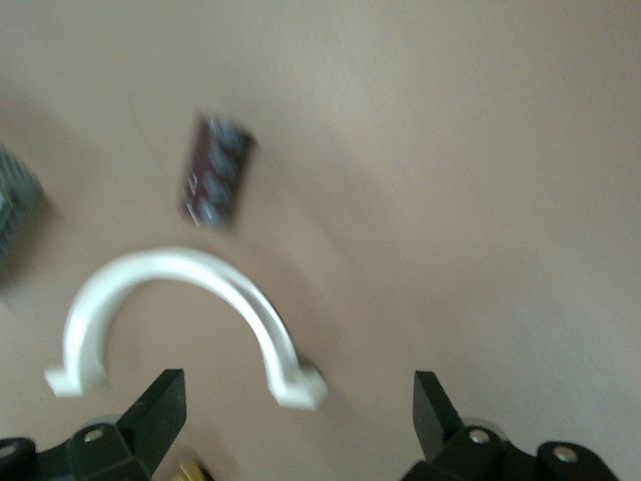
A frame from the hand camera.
Judging by the camera image, is 'the gripper is not to the right of the white arc bracket' false or true? Format: JSON

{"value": "false"}

Is it false that the white arc bracket sits left of the photo's centre? Format: JSON

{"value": "no"}

To push the dark chip at (213, 173) off the nearer of the photo's left and right edges, which side of it do I poke, left or right? Format: JSON

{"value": "right"}

